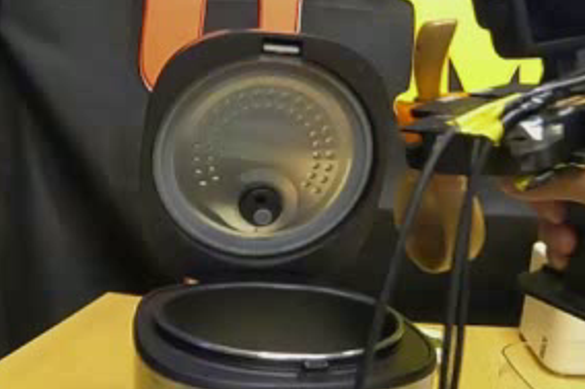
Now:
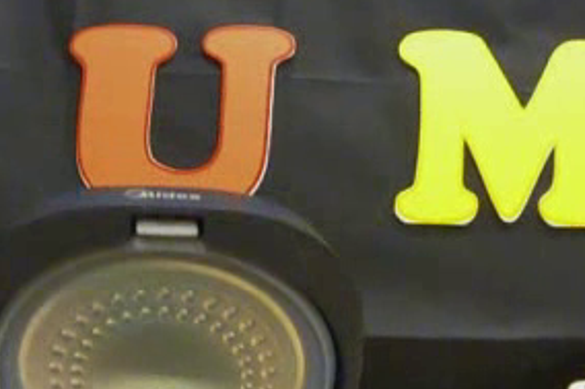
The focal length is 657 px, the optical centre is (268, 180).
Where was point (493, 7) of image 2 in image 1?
out of view
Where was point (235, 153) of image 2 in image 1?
hidden
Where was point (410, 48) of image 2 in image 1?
out of view
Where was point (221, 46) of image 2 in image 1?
out of view
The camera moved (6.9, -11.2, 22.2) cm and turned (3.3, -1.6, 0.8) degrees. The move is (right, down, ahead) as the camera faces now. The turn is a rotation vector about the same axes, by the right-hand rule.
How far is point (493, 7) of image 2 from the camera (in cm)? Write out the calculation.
In image 1: out of view, so can't triangulate
Depth by eye ≈ 79.5 cm
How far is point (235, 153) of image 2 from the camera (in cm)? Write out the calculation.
In image 1: hidden, so can't triangulate
Depth by eye ≈ 82.0 cm
